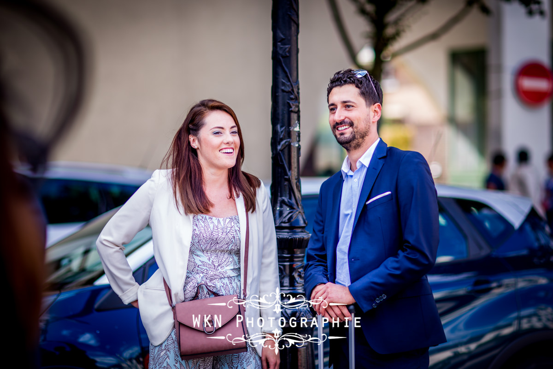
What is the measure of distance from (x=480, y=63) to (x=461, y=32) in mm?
890

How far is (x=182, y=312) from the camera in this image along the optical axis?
2.12m

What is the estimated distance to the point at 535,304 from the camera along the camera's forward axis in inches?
137

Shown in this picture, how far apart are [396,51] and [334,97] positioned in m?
4.93

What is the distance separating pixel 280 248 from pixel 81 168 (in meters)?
4.13

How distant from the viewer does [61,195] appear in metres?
5.84

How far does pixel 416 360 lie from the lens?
2.07m

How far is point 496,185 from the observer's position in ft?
27.5

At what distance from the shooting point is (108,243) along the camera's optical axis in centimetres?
232

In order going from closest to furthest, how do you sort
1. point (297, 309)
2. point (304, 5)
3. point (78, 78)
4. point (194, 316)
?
1. point (78, 78)
2. point (194, 316)
3. point (297, 309)
4. point (304, 5)

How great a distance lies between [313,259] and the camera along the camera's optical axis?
2.40 metres

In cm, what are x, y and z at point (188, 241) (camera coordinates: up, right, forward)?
(-25, -38, 220)

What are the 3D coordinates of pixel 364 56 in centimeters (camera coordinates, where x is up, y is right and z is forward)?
(342, 236, 1370)

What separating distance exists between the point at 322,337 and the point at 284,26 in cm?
164

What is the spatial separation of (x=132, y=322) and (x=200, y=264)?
2.73ft

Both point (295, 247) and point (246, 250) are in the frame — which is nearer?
point (246, 250)

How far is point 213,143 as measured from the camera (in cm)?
236

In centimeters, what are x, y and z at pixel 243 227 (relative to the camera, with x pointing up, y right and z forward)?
(-19, -15, 229)

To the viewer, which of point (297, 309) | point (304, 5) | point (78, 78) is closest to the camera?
point (78, 78)

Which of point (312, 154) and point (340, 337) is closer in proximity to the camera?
point (340, 337)

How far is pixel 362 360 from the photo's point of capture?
2.11 meters

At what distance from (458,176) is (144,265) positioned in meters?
10.8
